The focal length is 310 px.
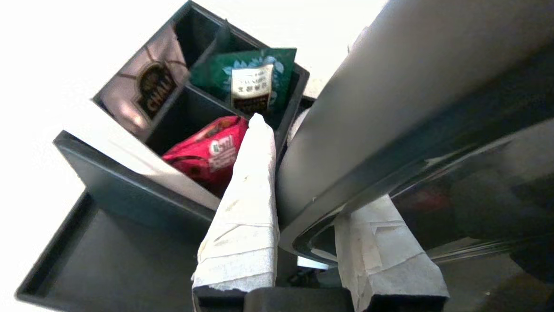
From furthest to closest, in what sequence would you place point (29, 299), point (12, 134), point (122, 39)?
point (122, 39)
point (12, 134)
point (29, 299)

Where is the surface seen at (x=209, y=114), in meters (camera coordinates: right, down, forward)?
(-0.052, -0.032, 0.235)

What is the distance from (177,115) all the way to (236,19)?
21.3 centimetres

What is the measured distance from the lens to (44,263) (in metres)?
0.194

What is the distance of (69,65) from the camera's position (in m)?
0.288

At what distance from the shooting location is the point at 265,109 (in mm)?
287

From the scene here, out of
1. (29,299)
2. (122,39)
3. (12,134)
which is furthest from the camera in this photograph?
(122,39)

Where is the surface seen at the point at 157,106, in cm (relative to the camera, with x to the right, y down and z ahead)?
(-9.5, -3.9, 23.8)

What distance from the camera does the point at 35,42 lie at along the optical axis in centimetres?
29.5

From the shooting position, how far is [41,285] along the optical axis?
0.194 metres

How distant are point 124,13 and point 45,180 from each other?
0.217m

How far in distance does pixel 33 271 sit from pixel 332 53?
0.362 m

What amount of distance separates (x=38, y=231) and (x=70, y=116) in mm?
106

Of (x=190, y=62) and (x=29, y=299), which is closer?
(x=29, y=299)

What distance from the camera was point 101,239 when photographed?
221mm

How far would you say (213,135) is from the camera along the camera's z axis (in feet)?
0.706

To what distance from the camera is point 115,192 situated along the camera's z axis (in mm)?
196

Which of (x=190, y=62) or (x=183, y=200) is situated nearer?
(x=183, y=200)

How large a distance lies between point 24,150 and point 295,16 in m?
0.337

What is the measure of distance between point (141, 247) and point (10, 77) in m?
0.200

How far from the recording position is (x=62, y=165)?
23.2cm

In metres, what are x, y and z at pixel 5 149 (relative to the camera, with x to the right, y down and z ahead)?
(-0.210, -0.005, 0.230)

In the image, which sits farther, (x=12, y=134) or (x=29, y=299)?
(x=12, y=134)
